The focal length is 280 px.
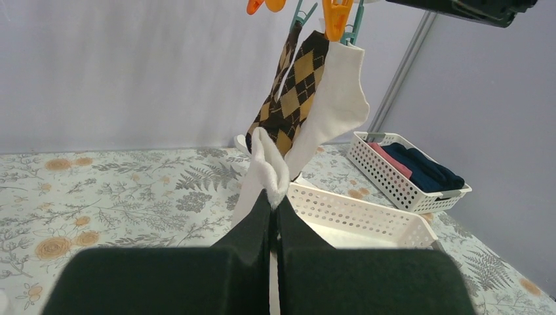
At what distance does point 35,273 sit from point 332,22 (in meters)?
0.463

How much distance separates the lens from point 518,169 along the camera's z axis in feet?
2.292

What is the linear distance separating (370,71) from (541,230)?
1.961 ft

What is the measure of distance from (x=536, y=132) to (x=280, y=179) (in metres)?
0.819

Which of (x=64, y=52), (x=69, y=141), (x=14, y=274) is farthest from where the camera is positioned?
(x=69, y=141)

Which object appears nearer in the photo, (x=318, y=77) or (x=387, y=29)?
(x=318, y=77)

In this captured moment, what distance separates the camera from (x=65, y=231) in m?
0.420

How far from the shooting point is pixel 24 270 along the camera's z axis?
1.187 feet

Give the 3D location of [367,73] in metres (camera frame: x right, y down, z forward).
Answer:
(0.273, -0.271, 0.871)

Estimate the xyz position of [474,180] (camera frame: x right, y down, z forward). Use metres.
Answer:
(0.547, 0.055, 0.782)

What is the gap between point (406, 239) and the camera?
1.895 feet

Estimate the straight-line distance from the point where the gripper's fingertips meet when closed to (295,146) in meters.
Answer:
0.319

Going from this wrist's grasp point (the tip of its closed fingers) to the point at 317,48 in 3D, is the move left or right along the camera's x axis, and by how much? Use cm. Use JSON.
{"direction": "right", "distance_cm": 5.9}

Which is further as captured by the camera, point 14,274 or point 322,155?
point 322,155

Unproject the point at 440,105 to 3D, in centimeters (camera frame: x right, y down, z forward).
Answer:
(48.9, -16.6, 84.9)

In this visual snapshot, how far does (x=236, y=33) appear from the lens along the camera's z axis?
612mm

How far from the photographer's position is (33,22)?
1.478 ft

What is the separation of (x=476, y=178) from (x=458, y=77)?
29.2 cm

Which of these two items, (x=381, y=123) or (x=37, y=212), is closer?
(x=37, y=212)

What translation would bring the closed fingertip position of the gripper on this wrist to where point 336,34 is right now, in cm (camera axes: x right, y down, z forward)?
(5.3, -13.0, 9.8)

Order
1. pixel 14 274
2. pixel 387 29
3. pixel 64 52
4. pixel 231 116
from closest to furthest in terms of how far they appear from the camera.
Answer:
pixel 14 274
pixel 64 52
pixel 231 116
pixel 387 29

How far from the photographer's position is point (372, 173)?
0.791 meters

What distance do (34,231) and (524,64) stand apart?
1.049 m

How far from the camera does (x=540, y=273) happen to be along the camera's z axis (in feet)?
2.211

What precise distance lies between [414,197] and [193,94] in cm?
57.5

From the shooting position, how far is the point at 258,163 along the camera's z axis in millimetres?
142

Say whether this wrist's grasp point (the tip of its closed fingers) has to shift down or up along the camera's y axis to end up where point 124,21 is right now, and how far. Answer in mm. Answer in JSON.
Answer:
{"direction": "up", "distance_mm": 271}
